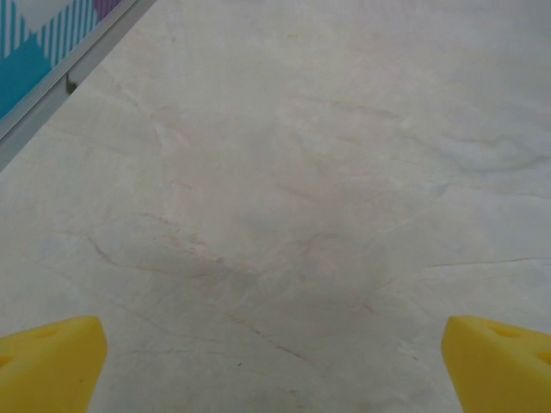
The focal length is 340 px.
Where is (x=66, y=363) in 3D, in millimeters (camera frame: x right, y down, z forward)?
(-47, 36, 77)

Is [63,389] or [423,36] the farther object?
[423,36]

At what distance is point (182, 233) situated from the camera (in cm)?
18.0

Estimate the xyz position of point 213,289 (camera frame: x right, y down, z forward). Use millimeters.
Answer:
(-27, 40, 164)

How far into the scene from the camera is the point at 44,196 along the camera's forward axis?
190mm

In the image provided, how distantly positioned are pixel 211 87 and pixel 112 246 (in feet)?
0.437

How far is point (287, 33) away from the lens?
0.927 feet

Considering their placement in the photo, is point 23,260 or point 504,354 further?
point 23,260

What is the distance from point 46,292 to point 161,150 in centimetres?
9.9

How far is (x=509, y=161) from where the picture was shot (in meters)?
0.212

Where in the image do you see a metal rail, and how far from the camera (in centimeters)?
(69,83), 25.9 centimeters

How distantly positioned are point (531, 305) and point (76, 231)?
0.234 meters

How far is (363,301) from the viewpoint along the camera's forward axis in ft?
0.532

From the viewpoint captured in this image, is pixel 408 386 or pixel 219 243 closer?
pixel 408 386

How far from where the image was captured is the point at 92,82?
244 millimetres

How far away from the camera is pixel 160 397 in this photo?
0.138m

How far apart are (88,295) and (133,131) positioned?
108 mm

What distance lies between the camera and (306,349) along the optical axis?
150 millimetres
